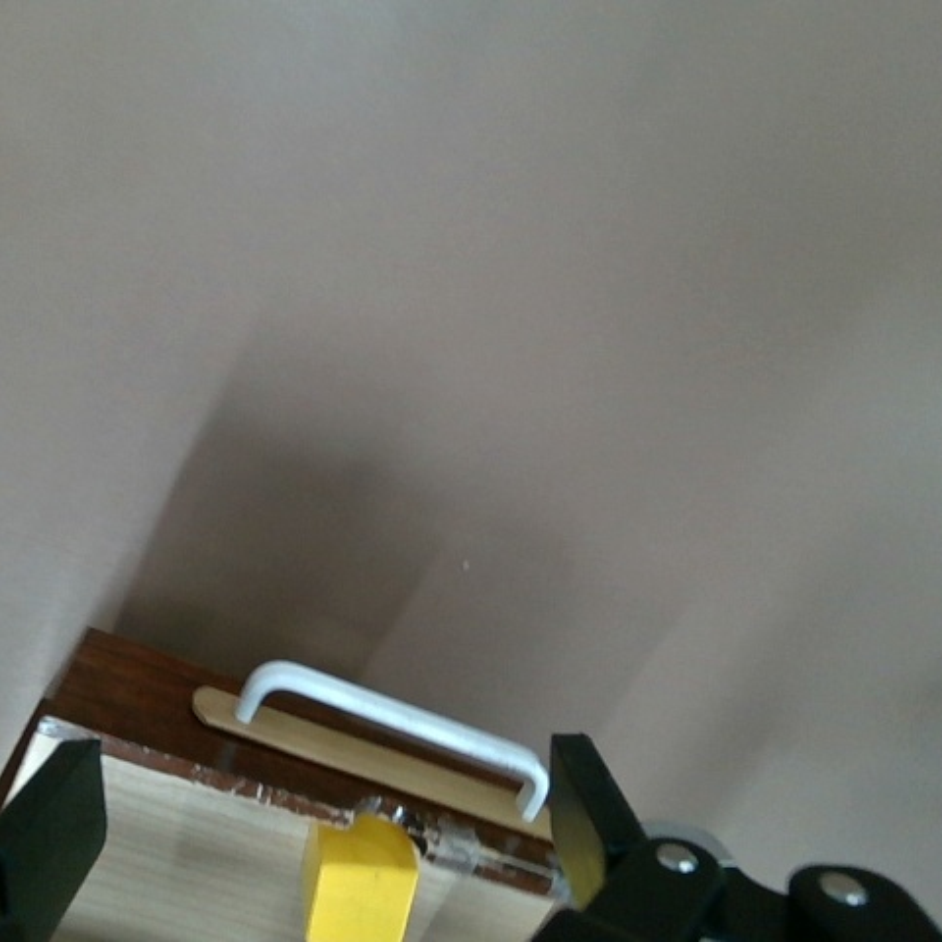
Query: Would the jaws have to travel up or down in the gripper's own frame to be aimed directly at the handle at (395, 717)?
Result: down
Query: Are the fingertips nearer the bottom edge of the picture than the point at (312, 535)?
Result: yes
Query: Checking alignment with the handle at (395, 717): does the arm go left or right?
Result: right
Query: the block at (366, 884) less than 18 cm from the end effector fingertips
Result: no
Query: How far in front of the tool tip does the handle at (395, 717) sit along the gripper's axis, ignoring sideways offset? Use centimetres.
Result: 18.9 cm
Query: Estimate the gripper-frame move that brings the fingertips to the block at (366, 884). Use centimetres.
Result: right: 0.6 cm, down: 16.1 cm, forward: 18.4 cm
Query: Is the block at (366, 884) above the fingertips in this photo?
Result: no
